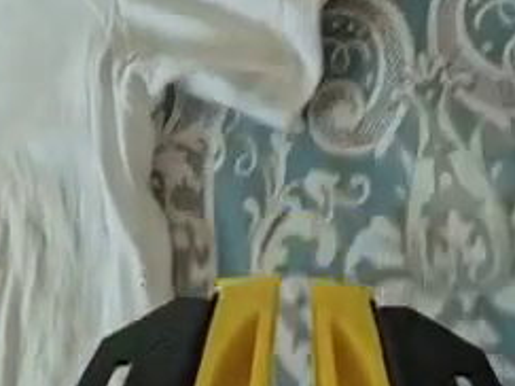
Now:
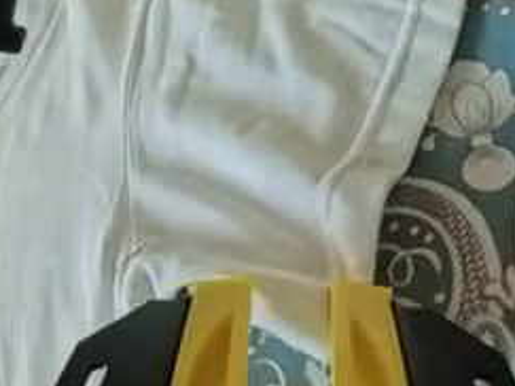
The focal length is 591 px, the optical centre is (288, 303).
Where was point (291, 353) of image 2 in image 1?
[259, 126]
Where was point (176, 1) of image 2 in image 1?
out of view
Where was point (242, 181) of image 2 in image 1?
out of view
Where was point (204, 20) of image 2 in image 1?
out of view
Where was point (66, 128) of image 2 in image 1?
out of view
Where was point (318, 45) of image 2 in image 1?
out of view
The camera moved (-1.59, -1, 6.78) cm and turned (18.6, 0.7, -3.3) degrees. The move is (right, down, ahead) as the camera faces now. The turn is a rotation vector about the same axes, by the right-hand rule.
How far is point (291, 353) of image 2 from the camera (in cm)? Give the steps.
Match in image 1: (259, 126)
Lens distortion: small
Corrected for the turn = (259, 126) rotated by (-18.6, -0.7, 3.3) degrees = (257, 321)
Shift in x = 257 - 291 = -34 px
Pixels from centre = 257 - 288 = -31 px
Depth = (focal length * move right - pixels from centre * move ahead) / shift = (591 * (-1.59) - (-31) * 6.78) / (-34) = (-939.69 - (-210.18)) / (-34) = -729.51 / (-34) = 21.5 cm
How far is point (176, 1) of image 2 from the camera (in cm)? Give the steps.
Match in image 1: out of view, so can't triangulate
Depth by eye ≈ 33.8 cm
